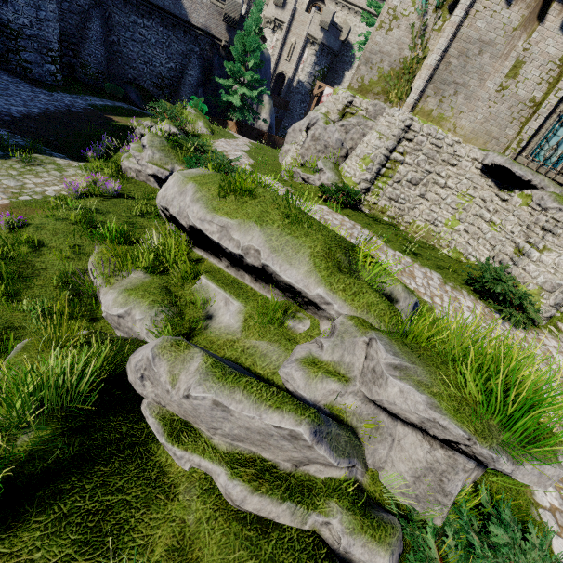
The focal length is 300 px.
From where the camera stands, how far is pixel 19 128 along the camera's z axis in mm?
14370

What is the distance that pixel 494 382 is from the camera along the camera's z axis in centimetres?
322

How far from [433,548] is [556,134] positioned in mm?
16309

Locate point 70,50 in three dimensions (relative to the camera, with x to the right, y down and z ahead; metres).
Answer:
(-18.15, -19.86, 25.95)

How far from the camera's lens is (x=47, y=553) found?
220 cm

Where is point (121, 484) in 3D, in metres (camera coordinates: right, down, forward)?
(-1.51, 1.91, 2.84)

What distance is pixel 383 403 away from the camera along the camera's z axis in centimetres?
355

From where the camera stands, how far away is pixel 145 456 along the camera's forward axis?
127 inches

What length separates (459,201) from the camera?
42.8ft

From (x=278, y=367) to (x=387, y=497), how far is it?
2.20 meters

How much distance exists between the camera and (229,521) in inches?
106

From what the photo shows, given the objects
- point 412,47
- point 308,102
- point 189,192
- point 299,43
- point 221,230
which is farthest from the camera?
point 308,102

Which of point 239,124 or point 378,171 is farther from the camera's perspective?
point 239,124

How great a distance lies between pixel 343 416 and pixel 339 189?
1073 centimetres

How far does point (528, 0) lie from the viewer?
10863 millimetres

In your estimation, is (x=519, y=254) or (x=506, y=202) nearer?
(x=519, y=254)

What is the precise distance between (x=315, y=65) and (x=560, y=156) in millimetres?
40616

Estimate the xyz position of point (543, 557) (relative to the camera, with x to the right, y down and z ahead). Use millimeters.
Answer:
(2800, 2957, 3124)

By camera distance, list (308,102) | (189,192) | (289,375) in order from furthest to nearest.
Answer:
1. (308,102)
2. (189,192)
3. (289,375)

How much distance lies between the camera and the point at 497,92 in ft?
40.0

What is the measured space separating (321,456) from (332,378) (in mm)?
1159

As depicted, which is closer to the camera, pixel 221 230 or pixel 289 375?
pixel 289 375

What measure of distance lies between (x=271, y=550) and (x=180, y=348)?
2054 millimetres
